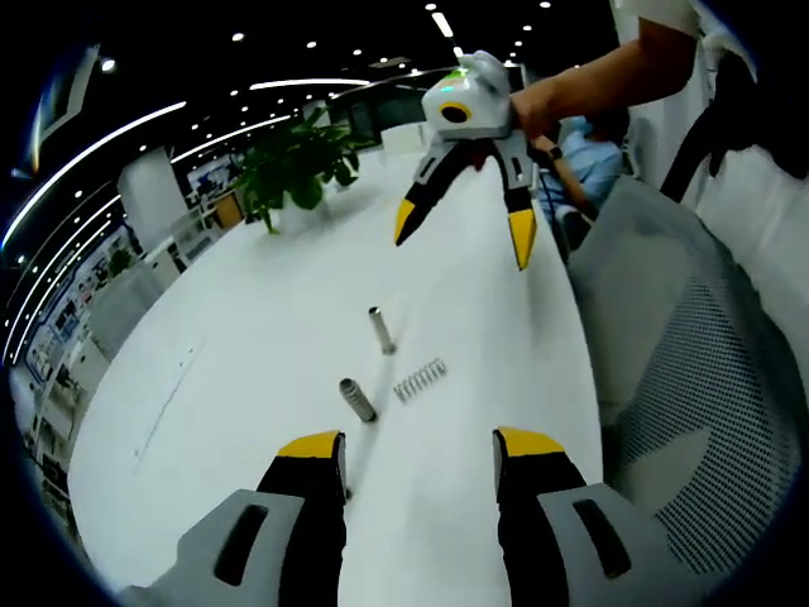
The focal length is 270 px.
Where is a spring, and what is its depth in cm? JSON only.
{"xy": [434, 369], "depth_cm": 26.3}
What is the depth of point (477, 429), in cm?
20.8
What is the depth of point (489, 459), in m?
0.185
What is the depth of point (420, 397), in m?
0.242
